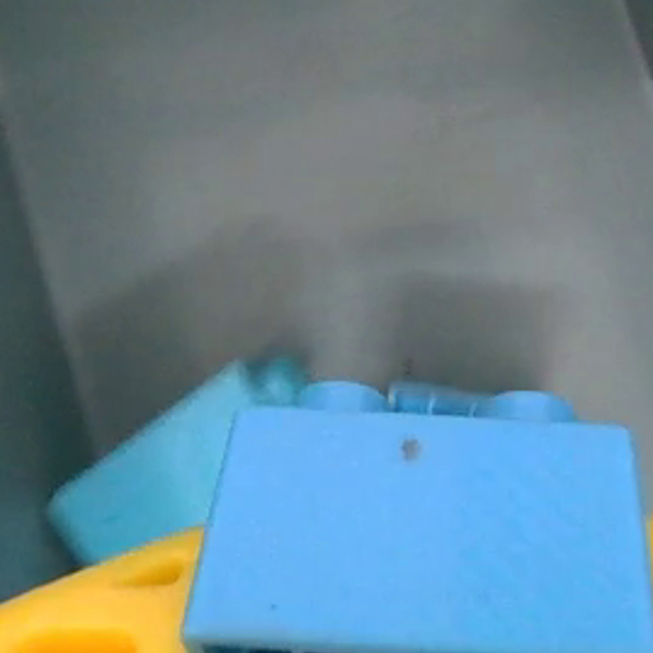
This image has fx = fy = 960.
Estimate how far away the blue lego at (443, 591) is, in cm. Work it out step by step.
Real size ≈ 2.9 cm
Endpoints: (192, 591), (651, 591)
Size in the image = 651 - 192 = 459 px
Distance = focal length × real size / size in the image = 960 × 2.9 / 459 = 6.1 cm
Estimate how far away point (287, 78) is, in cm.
19.5
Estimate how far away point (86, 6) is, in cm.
19.5
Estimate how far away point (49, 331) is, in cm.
18.2
